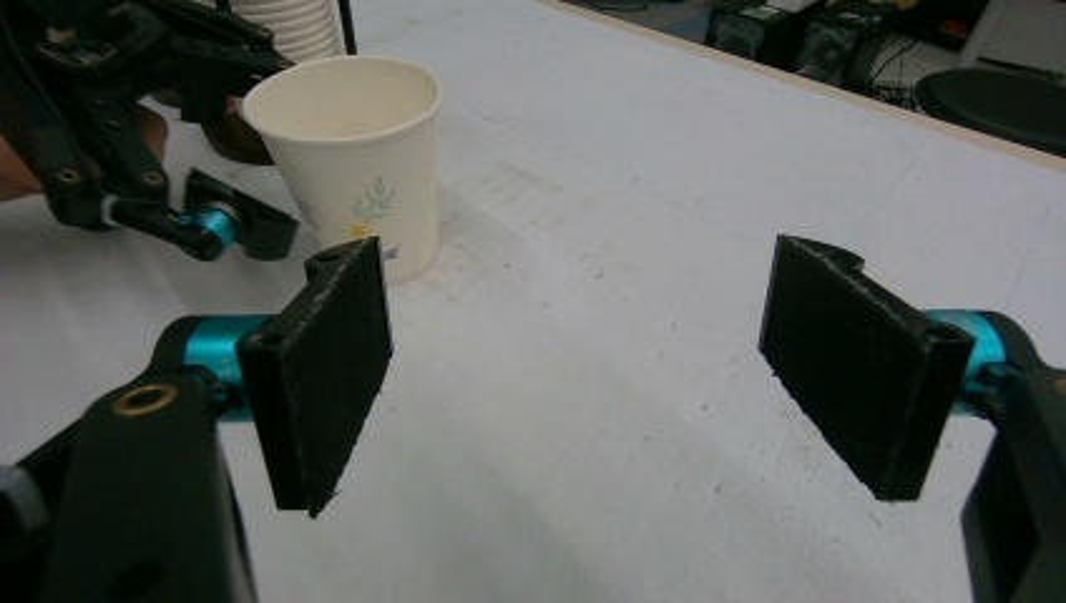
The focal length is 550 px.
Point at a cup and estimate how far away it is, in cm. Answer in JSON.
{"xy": [353, 152], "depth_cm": 19.4}
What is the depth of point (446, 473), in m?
0.19
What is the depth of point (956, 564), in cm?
16.8
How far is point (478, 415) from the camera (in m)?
0.20
